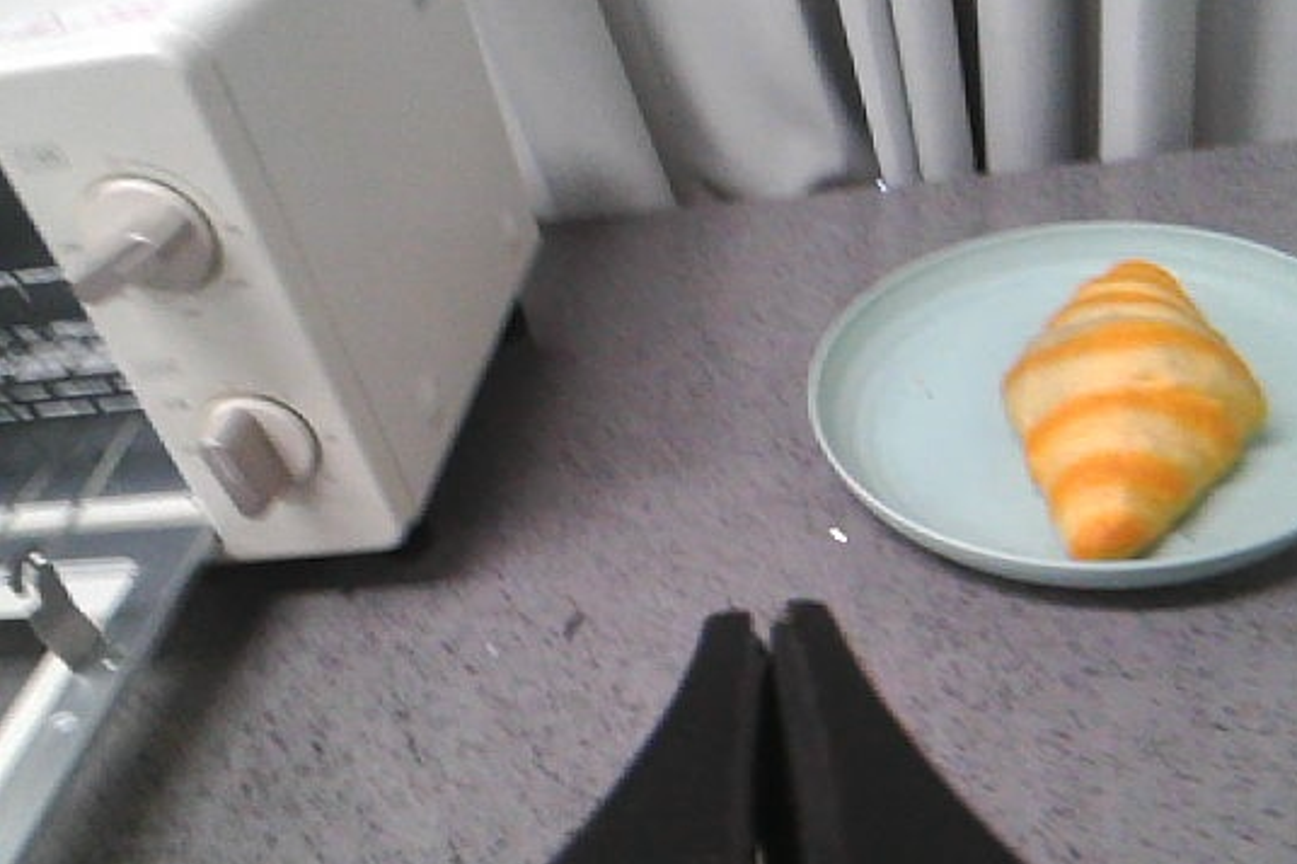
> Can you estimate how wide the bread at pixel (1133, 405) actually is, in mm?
Around 77 millimeters across.
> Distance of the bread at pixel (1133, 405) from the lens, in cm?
I'd estimate 37.7 centimeters.
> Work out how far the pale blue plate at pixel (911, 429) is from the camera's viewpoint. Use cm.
45.0 centimeters.
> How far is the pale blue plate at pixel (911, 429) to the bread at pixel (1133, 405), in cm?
I'd say 9.7 centimeters.
